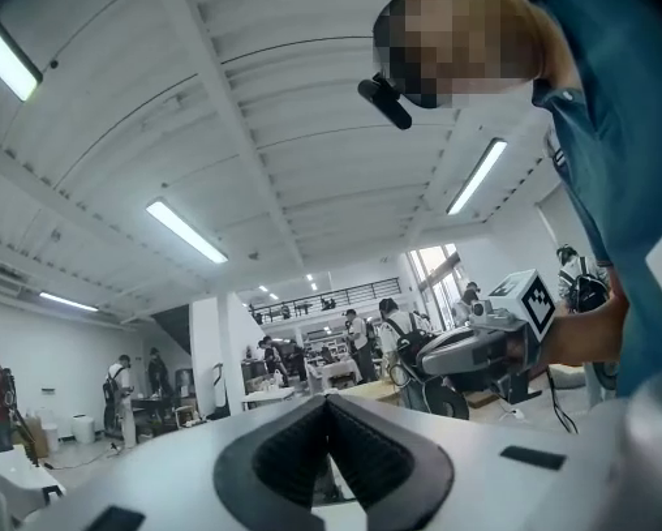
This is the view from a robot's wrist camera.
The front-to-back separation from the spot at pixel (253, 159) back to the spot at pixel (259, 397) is 86 centimeters.
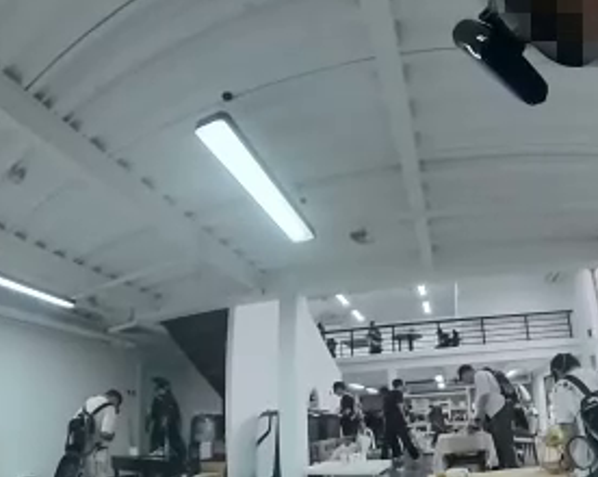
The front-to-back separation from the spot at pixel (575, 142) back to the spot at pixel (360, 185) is 80 centimeters.
